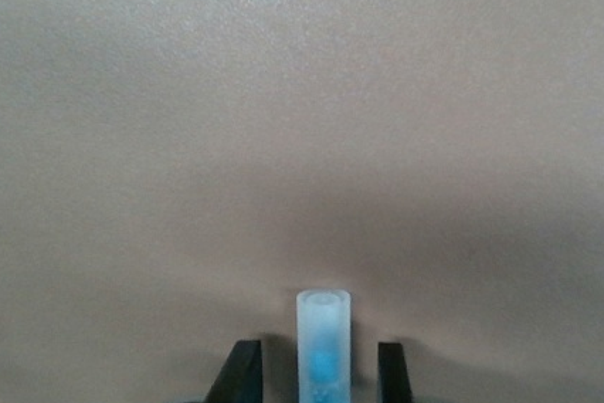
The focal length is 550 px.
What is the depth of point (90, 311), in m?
0.168
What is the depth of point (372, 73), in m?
0.155
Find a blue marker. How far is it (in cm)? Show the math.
Location: (322, 310)
Edge pixels: (299, 402), (349, 402)
Size in pixels = 349 - 299 = 50 px
Real size ≈ 1.5 cm
Depth = focal length * real size / size in pixels = 550 * 1.5 / 50 = 16.5 cm
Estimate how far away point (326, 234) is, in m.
0.162
